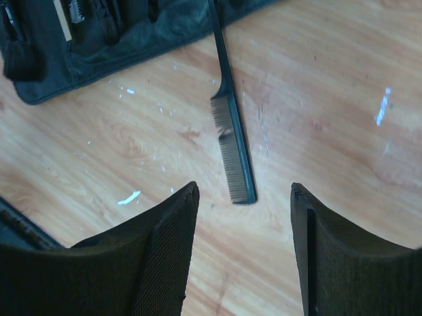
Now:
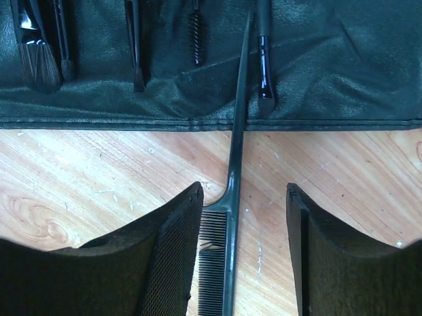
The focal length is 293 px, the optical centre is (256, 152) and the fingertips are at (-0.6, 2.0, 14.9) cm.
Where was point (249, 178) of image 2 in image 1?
[238, 67]
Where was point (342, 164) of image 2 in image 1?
[305, 31]
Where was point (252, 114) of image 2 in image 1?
[224, 13]
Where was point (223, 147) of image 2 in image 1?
[215, 49]
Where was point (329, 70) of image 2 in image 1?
out of view
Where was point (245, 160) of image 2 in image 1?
[232, 53]
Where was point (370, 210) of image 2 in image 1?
[345, 64]
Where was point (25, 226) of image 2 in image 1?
[119, 145]
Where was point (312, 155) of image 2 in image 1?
[279, 32]
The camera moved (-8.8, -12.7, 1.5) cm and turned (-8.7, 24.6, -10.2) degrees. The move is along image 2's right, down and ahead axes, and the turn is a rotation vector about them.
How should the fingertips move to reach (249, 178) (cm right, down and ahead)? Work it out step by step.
In image 1: (238, 67)
Lens distortion: small
Without the rotation = (238, 67) rotated by (8.7, -24.6, 10.2) degrees = (118, -13)
Parallax in y = -13 - 178 = -191 px
Pixels from centre = -13 - 152 = -165 px
Depth = (focal length * move down - pixels from centre * move ahead) / parallax = (293 * (-12.7) - (-165) * 1.5) / (-191) = (-3721.1 - (-247.5)) / (-191) = -3473.6 / (-191) = 18.2 cm
Right of the camera = (x - centre x) * depth / focal length = (249 - 256) * 18.2 / 293 = -0.4 cm
Down from the camera = (y - centre y) * depth / focal length = (178 - 152) * 18.2 / 293 = 1.6 cm
From the fingertips = (right, down, depth) - fingertips = (-0.4, 1.6, 18.2) - (-0.6, 2.0, 14.9) = (0.2, -0.4, 3.3) cm
If I closed now, would that point be between the fingertips? no
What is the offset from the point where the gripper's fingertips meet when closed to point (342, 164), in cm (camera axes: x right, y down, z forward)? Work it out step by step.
In image 1: (305, 31)
Lens distortion: small
Without the rotation = (305, 31) rotated by (8.7, -24.6, 10.2) degrees = (203, -26)
Parallax in y = -26 - 164 = -190 px
Pixels from centre = -26 - 152 = -178 px
Depth = (focal length * move down - pixels from centre * move ahead) / parallax = (293 * (-12.7) - (-178) * 1.5) / (-190) = (-3721.1 - (-267)) / (-190) = -3454.1 / (-190) = 18.2 cm
Right of the camera = (x - centre x) * depth / focal length = (342 - 256) * 18.2 / 293 = 5.3 cm
Down from the camera = (y - centre y) * depth / focal length = (164 - 152) * 18.2 / 293 = 0.7 cm
From the fingertips = (right, down, depth) - fingertips = (5.3, 0.7, 18.2) - (-0.6, 2.0, 14.9) = (5.9, -1.3, 3.3) cm
If I closed now, would that point be between the fingertips? no
